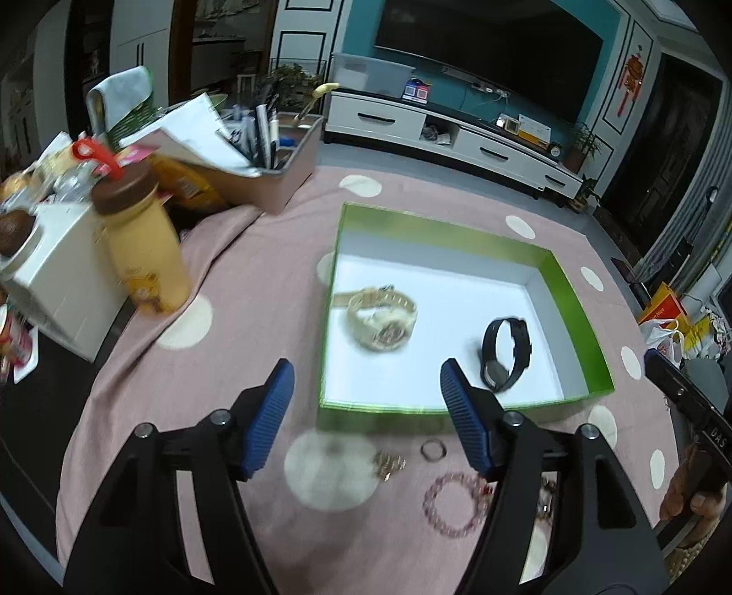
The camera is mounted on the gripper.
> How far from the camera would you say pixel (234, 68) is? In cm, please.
Approx. 239.7 cm.
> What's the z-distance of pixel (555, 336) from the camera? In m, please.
Approx. 0.284 m.
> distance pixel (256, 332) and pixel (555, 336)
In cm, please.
Approx. 33.4 cm.
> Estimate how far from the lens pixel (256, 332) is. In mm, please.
Approx. 241 mm.
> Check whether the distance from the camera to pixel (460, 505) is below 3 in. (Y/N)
N.
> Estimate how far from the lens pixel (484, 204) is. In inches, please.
Approx. 19.9 in.
